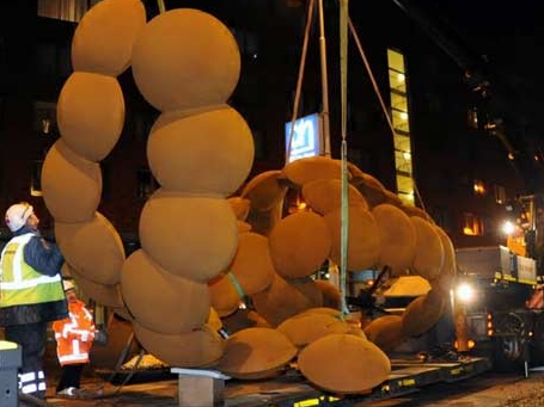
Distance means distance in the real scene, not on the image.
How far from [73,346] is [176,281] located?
119 inches

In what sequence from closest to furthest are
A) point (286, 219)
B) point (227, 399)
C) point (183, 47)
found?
1. point (183, 47)
2. point (227, 399)
3. point (286, 219)

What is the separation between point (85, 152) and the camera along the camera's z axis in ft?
22.3

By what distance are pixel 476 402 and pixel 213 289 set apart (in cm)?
440

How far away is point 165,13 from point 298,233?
3.66 meters

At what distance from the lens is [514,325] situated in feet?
43.8

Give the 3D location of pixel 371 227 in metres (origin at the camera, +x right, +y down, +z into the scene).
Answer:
(1.28, 0.31, 9.24)

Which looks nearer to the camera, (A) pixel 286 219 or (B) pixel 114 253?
(B) pixel 114 253

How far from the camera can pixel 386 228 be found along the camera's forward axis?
31.8 feet

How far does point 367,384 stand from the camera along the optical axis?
6756mm

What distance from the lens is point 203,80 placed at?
616cm

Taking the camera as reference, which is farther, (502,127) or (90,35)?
(502,127)

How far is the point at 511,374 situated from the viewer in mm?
14126

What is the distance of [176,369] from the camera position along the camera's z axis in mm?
7069

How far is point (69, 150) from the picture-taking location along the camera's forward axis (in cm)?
690

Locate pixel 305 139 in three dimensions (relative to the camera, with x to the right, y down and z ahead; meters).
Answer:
(0.87, -1.68, 18.72)

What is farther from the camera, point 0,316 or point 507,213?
point 507,213

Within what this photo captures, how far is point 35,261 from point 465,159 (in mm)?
44597

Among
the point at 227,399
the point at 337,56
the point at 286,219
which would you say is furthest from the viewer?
the point at 337,56

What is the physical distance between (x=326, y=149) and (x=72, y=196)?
6.97 meters

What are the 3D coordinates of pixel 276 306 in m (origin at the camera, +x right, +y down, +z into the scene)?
(0.07, 1.44, 10.15)

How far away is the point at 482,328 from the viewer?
13234 millimetres

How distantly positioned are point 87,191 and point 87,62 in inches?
47.9
